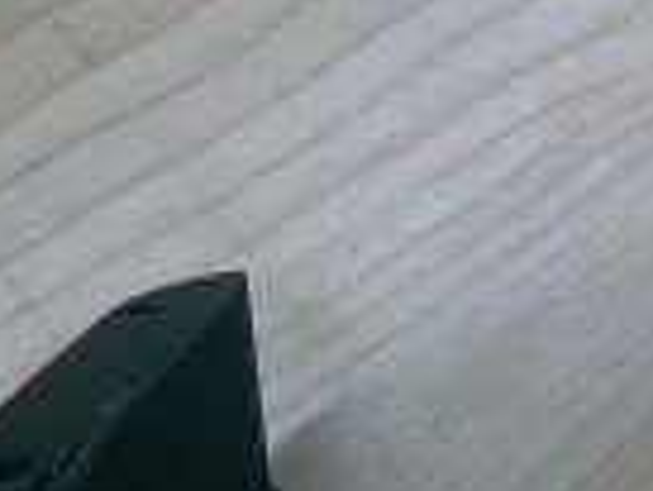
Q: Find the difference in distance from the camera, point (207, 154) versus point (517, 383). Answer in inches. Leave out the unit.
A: 0.9
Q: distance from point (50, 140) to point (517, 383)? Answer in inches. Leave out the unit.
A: 2.5
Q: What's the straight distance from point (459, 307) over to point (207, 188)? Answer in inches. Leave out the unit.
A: 1.3
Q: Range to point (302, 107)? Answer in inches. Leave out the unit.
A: 5.1
